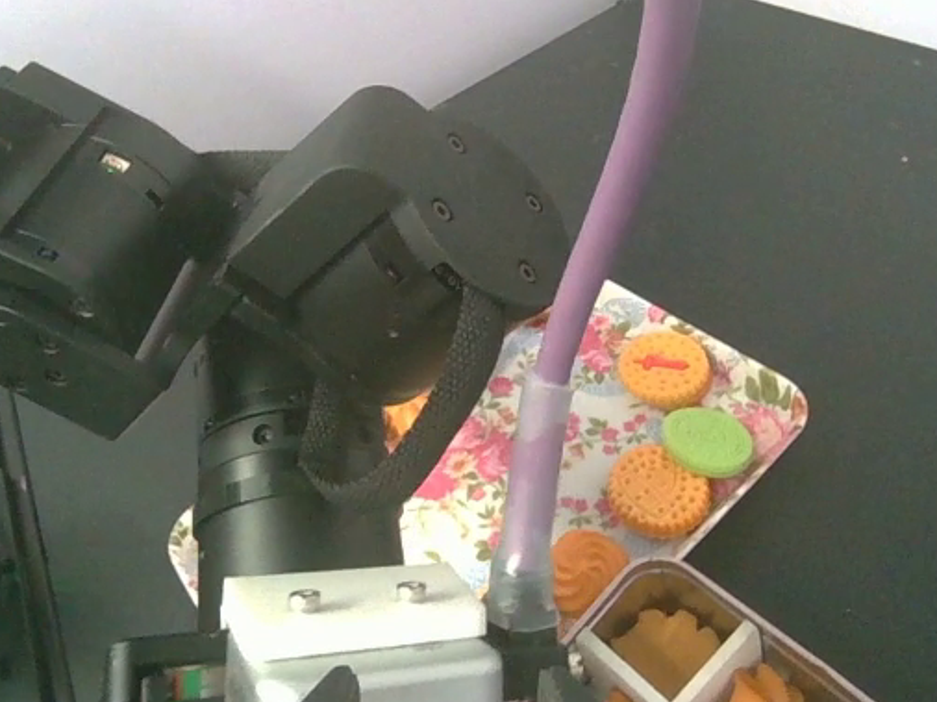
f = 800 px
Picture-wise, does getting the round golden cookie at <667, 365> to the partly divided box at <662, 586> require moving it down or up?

down

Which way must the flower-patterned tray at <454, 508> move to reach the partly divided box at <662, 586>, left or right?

right

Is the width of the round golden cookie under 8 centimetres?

yes

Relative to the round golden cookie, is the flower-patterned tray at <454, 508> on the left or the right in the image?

left

